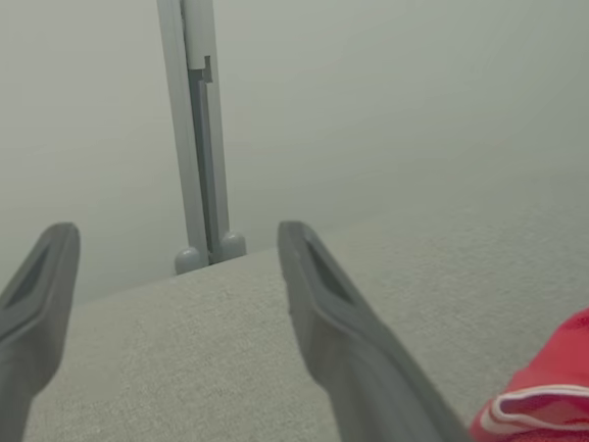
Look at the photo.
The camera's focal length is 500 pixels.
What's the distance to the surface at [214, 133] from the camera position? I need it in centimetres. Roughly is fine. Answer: about 68 cm
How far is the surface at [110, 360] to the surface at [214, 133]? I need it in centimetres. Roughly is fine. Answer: about 43 cm
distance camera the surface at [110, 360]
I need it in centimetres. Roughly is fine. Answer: about 31 cm
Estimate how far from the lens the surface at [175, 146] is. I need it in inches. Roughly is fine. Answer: about 26 in
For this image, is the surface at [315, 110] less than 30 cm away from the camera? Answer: nope
